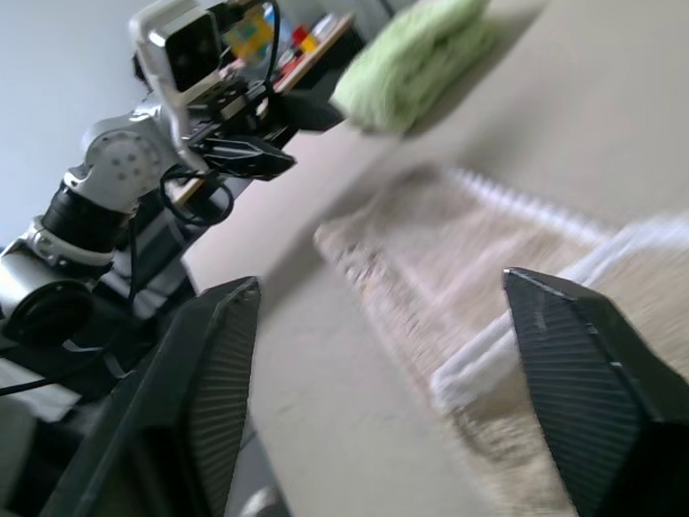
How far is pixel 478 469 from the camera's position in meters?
0.170

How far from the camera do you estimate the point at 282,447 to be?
0.257 meters

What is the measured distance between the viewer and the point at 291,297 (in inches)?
13.95

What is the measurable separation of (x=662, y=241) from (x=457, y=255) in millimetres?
99

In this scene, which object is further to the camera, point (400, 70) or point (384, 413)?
point (400, 70)

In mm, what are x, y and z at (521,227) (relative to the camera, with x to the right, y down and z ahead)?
(91, -16, 234)

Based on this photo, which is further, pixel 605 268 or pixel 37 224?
pixel 37 224

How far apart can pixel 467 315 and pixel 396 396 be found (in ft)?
0.173

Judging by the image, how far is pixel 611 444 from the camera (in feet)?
0.208

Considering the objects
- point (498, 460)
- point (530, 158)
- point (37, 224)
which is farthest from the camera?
point (37, 224)

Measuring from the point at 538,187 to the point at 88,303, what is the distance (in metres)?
0.355

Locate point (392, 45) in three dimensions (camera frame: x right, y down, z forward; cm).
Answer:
(4.3, -19.1, 40.5)

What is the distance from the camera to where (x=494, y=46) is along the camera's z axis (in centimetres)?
40.7

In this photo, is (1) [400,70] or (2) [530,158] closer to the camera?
(2) [530,158]

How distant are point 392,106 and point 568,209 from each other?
8.23 inches

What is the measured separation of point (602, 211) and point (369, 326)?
136mm

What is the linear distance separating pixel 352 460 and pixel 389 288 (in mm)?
101

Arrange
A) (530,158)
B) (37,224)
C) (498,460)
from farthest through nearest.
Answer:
(37,224)
(530,158)
(498,460)

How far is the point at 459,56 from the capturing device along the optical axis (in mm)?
404

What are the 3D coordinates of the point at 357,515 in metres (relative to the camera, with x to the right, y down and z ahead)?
(0.005, 0.113, 0.198)

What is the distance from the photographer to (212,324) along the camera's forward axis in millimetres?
72

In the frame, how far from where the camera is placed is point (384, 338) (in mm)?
255

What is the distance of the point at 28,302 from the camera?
34.4 cm
